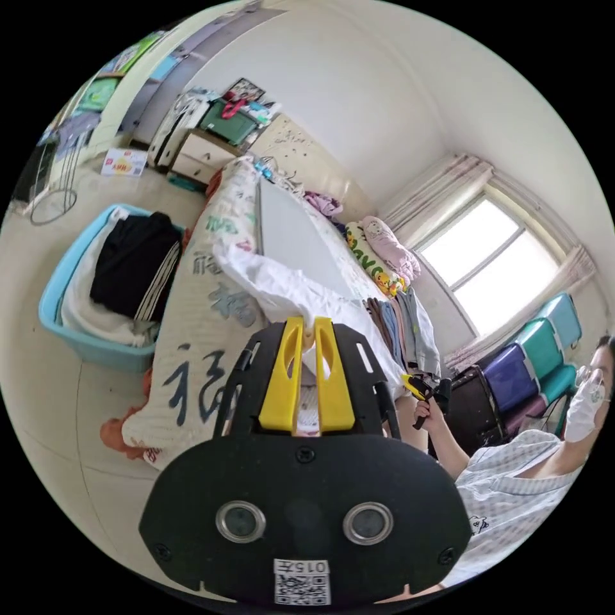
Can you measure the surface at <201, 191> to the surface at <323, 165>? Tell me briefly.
Looks like 1.51 m.
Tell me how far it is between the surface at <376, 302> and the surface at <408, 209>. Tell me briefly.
Straight line: 2.21 m.
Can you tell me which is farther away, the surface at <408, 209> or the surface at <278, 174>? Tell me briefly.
The surface at <408, 209>, by depth.
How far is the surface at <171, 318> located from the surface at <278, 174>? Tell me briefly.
About 1.89 m apart.
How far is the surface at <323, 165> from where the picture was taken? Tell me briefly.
Its depth is about 1.84 m.
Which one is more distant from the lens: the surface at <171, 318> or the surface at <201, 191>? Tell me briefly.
The surface at <201, 191> sits farther back.
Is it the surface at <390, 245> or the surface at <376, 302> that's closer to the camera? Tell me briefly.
That would be the surface at <376, 302>.
